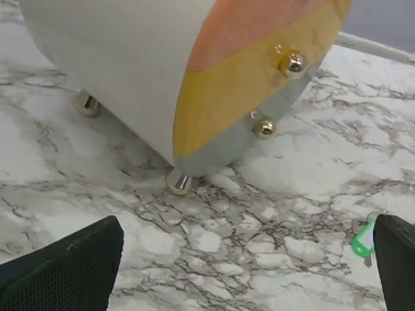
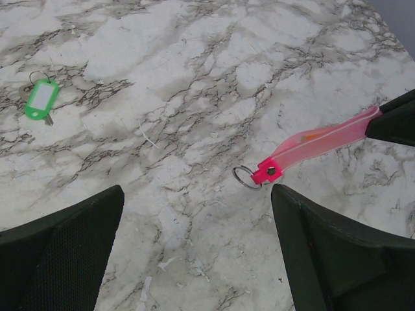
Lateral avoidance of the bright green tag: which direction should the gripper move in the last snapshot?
Right.
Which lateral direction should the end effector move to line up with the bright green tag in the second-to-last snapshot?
Right.
